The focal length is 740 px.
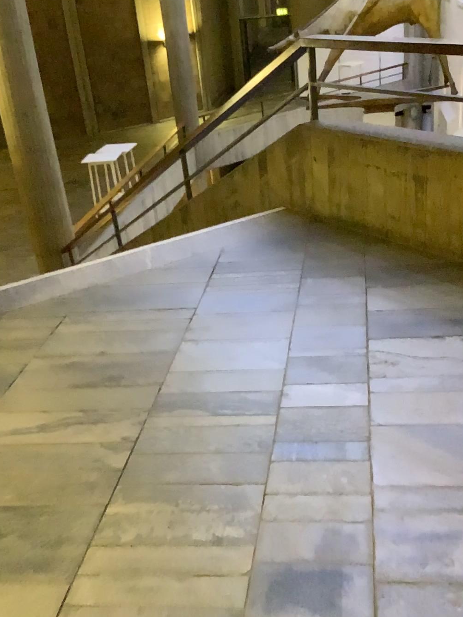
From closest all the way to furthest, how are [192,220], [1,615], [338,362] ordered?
[1,615], [338,362], [192,220]

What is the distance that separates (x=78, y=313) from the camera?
3.43 m

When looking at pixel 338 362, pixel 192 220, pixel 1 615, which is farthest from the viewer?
pixel 192 220

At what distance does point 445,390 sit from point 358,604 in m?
0.99

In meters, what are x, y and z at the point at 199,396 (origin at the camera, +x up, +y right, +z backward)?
(-0.32, -0.11, -2.63)

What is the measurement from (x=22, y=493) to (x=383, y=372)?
1289 millimetres

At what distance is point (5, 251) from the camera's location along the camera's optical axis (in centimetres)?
384

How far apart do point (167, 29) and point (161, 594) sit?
3113 mm

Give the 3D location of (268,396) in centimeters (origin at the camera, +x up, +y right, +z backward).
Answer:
(-31, 13, -258)

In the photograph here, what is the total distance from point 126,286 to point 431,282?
57.9 inches

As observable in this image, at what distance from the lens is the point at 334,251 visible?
3.84 meters

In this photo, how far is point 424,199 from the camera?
11.7ft

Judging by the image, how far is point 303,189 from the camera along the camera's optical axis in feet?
14.3

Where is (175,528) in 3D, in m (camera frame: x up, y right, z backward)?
(-0.60, -0.15, -2.00)

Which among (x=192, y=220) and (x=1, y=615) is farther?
(x=192, y=220)

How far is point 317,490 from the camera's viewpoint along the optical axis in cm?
208

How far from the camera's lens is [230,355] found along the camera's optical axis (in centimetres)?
289

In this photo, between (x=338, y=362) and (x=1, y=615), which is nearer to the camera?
(x=1, y=615)

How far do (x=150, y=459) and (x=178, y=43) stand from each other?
2.57 metres

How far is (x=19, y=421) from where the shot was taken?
2618 mm

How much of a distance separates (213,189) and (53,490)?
309 cm

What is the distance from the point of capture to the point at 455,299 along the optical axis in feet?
10.2
